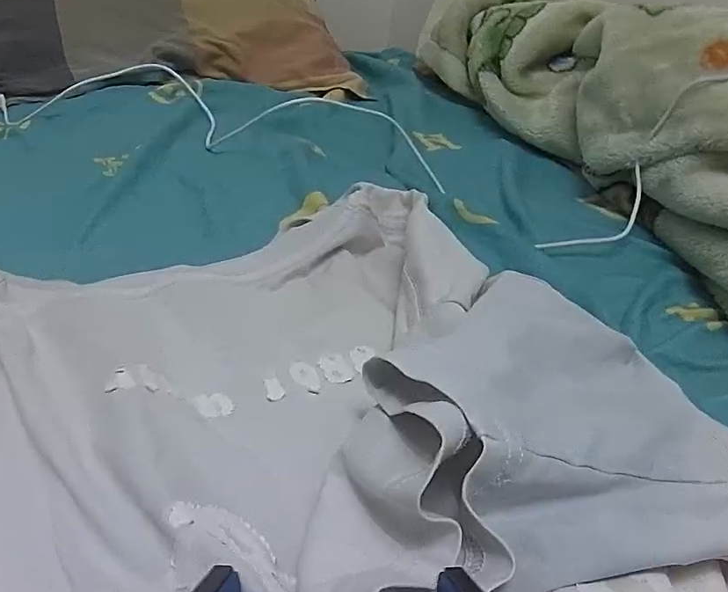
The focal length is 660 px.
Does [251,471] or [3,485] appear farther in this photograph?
[251,471]

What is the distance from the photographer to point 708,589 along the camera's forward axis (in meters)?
0.183

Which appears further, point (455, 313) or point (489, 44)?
point (489, 44)

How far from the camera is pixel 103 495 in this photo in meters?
0.193

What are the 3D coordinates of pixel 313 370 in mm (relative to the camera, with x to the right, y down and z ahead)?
(-23, 33, 293)

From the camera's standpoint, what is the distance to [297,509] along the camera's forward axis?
0.220 meters

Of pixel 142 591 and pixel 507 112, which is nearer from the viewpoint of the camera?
pixel 142 591

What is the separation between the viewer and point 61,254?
382 millimetres

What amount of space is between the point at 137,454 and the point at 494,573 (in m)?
0.129

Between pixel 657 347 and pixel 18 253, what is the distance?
1.417 ft

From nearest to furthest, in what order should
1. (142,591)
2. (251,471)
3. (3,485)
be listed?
(142,591) → (3,485) → (251,471)

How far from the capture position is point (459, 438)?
0.195 meters

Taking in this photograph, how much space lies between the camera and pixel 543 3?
780mm

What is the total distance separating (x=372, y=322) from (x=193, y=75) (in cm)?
58.6

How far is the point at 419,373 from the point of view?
22.2 centimetres

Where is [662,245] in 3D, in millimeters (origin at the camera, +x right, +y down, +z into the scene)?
(267, -54, 550)

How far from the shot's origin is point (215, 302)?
1.078 ft

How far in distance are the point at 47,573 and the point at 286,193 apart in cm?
36.9

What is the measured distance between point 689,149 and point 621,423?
0.357 meters

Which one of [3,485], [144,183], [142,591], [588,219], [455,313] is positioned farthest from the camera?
[588,219]

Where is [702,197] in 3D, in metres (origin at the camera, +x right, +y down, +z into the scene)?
(0.268, -0.089, 0.474)

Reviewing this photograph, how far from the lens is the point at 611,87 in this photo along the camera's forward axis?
590 mm
